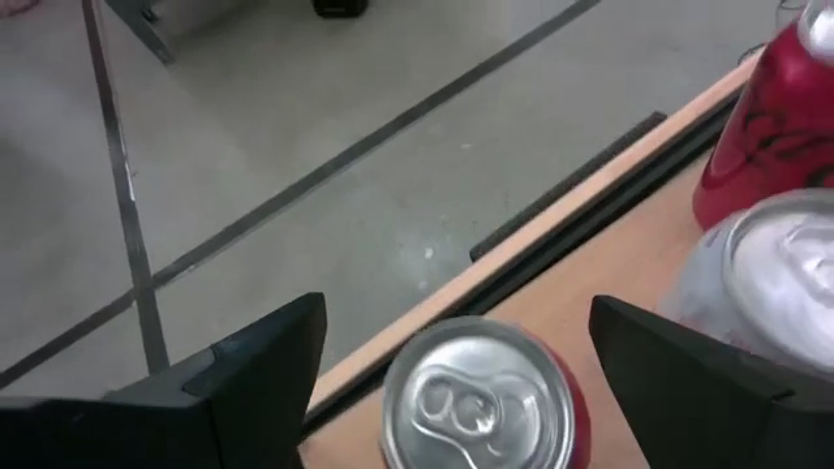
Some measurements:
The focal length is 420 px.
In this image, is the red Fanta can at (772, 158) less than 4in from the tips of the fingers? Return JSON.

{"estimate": false}

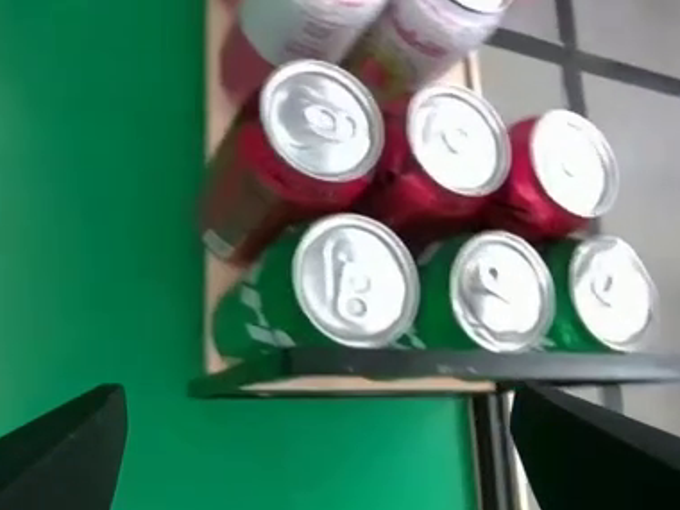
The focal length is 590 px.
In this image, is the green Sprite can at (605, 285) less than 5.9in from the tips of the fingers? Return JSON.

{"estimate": false}

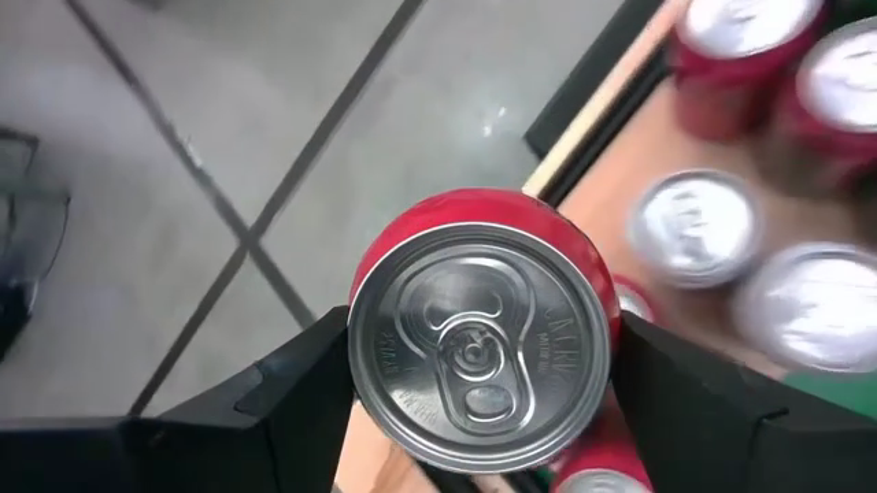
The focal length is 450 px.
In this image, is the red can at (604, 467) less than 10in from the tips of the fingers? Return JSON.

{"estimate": true}

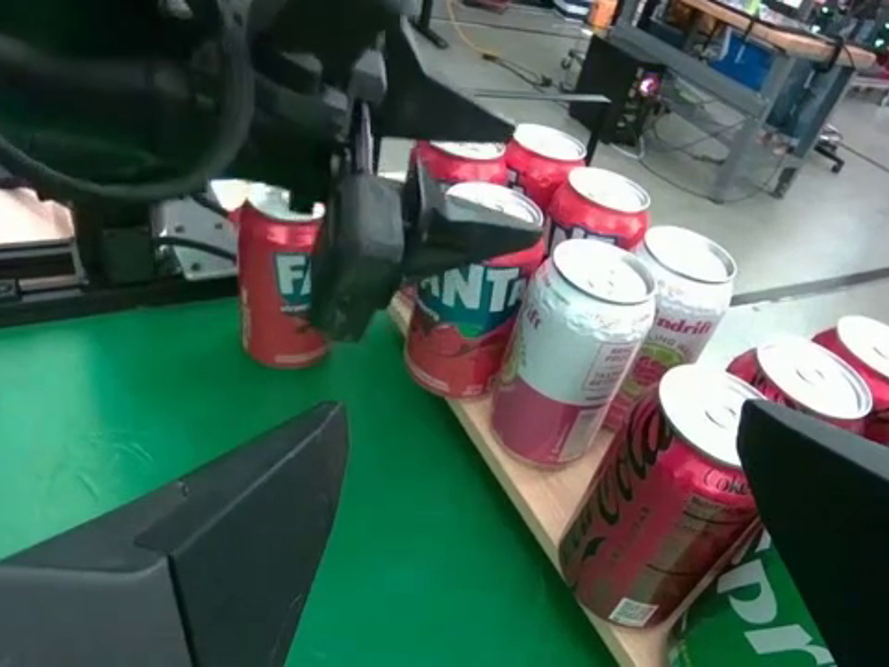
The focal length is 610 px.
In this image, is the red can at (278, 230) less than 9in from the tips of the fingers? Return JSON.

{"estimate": false}

